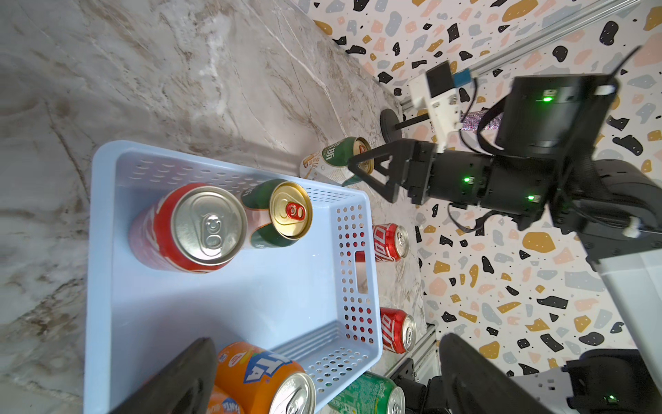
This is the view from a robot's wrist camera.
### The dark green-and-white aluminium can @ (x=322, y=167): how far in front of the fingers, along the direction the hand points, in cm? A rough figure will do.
Roughly 28 cm.

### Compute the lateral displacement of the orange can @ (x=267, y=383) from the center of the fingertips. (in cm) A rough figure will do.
It's 5 cm left.

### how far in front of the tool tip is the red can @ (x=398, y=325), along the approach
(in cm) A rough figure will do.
Roughly 20 cm.

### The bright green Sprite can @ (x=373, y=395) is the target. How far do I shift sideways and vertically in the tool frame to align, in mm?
Shift 66 mm right and 271 mm down.

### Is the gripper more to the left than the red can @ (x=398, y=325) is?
yes

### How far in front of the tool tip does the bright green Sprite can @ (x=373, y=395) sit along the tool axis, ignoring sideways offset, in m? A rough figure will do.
It's 0.12 m.

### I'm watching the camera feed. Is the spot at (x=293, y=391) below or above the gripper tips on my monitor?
The spot at (x=293, y=391) appears below the gripper tips in the photo.

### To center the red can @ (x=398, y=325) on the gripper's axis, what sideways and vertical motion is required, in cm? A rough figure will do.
Move 12 cm right and 23 cm down.

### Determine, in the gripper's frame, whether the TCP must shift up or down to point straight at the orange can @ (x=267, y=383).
Move down.

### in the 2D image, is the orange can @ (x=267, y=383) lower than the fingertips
Yes.

